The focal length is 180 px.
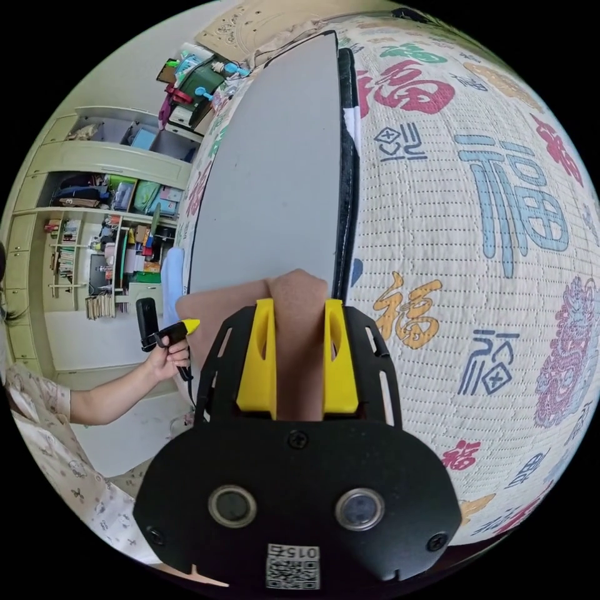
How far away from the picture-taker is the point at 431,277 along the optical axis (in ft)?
0.58

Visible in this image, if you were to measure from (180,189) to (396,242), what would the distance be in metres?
3.69

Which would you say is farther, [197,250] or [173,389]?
[173,389]

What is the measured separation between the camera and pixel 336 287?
9.40 inches

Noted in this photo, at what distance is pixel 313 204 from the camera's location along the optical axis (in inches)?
10.08

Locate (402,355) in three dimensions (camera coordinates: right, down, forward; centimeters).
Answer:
(13.1, 6.3, 20.0)

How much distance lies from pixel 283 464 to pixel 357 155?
1.140ft

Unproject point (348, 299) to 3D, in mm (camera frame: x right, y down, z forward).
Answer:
(66, -10, 239)

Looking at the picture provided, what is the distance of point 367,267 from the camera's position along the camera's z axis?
0.22 metres

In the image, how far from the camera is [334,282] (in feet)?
0.79

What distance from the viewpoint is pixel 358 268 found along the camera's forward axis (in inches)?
9.06

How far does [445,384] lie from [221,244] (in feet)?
1.82

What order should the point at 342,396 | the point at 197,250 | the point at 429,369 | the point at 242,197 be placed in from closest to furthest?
the point at 342,396 < the point at 429,369 < the point at 242,197 < the point at 197,250

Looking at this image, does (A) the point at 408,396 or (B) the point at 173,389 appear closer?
(A) the point at 408,396

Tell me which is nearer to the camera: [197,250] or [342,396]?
[342,396]

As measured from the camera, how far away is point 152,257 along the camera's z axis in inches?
99.37

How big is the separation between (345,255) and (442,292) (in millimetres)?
135

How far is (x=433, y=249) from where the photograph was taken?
0.17m

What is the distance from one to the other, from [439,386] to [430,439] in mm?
91

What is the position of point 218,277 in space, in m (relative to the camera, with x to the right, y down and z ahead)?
(-0.224, -0.080, 0.446)

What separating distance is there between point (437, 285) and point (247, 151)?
22.93 inches

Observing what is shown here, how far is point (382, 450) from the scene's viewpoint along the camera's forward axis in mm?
41

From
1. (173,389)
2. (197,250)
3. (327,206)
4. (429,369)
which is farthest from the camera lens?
(173,389)
